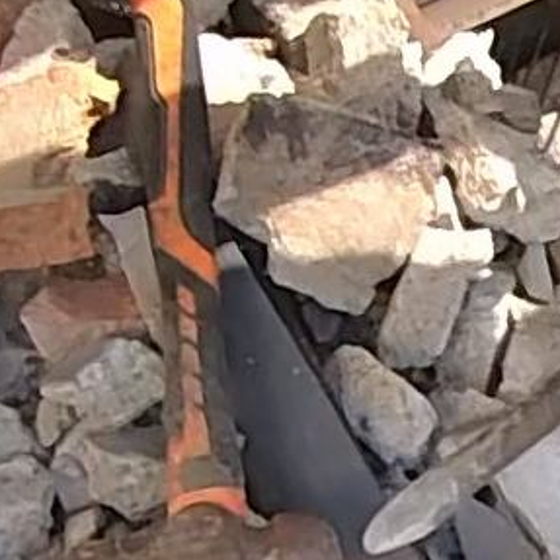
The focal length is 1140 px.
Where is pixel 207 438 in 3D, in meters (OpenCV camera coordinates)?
(-0.030, 0.067, 0.493)

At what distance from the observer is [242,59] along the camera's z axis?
0.69m

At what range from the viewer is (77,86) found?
0.60m

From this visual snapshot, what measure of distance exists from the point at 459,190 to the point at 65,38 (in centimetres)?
23.9

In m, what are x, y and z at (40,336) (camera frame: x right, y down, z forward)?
(-0.114, 0.026, 0.550)

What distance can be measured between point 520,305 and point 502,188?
6.3 centimetres

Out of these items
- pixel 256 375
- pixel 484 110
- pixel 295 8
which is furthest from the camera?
pixel 295 8

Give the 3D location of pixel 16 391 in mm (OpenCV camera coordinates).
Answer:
(-135, 57, 598)

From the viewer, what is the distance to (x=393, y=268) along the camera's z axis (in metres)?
0.58

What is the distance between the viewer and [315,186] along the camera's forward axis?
0.57 m

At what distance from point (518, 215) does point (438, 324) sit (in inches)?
3.30

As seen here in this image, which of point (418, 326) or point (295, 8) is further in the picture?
point (295, 8)

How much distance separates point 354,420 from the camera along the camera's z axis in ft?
1.80

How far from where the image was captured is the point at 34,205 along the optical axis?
1.724 ft

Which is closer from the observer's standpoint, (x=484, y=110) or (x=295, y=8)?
(x=484, y=110)

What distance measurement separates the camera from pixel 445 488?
0.36m

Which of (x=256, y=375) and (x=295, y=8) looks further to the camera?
(x=295, y=8)

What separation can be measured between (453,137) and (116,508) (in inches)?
9.96

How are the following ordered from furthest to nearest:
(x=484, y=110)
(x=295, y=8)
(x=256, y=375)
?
(x=295, y=8) → (x=484, y=110) → (x=256, y=375)

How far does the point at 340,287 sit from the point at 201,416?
0.11m

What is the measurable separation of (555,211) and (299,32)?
0.653 feet

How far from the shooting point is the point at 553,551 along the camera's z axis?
526mm

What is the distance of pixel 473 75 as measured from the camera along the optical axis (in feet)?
2.12
